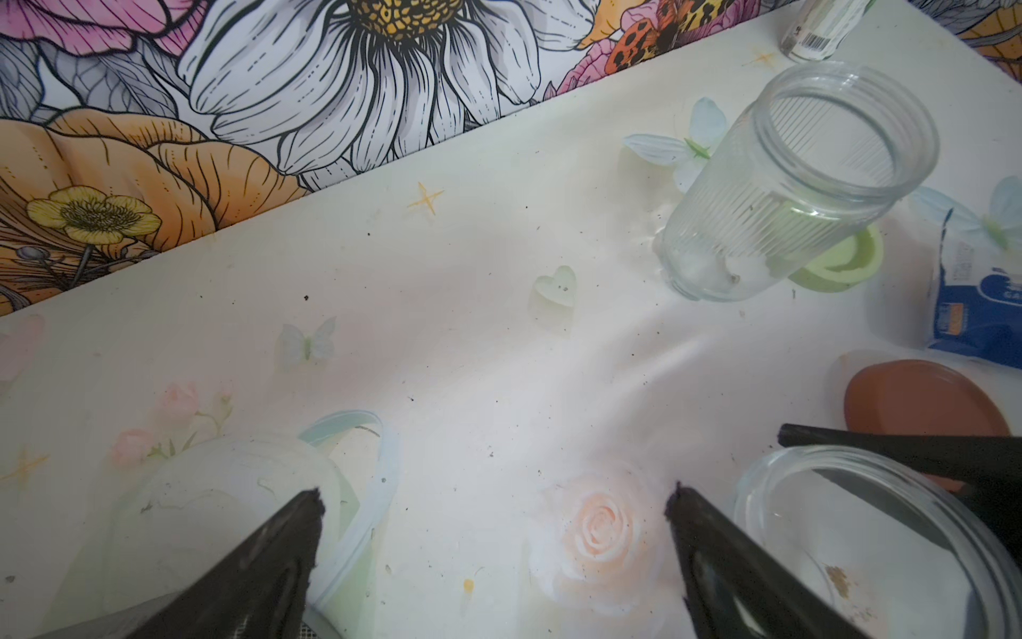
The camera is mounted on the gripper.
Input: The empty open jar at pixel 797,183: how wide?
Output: 0.079 metres
